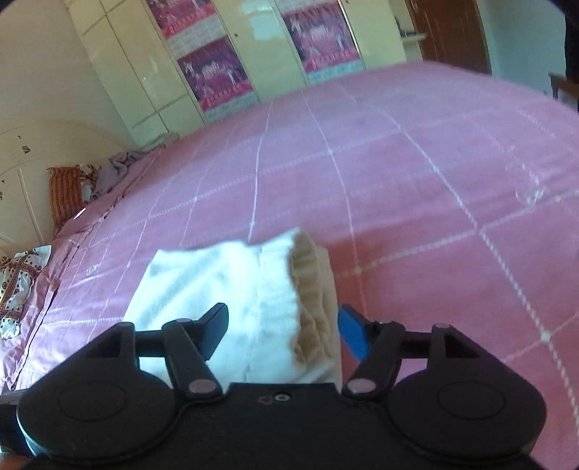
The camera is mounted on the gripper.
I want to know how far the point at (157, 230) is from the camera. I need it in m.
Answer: 0.561 meters.
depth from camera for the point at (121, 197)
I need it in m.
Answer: 0.974 meters.
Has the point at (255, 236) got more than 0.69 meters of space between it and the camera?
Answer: No.
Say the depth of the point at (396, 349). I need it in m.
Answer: 0.075 meters.
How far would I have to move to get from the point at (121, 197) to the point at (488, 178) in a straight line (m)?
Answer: 1.190 meters.
